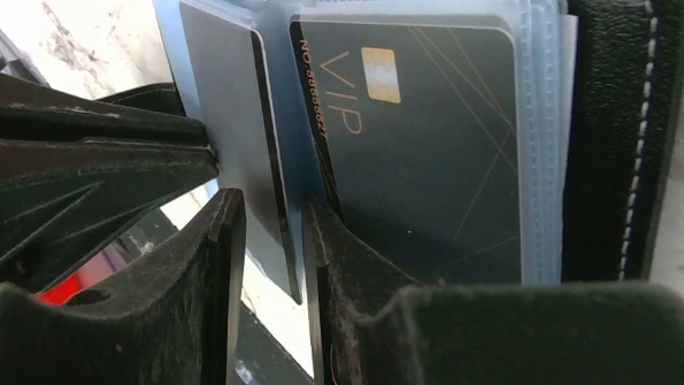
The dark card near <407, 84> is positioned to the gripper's right.
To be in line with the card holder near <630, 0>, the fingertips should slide 5.0cm to the right.
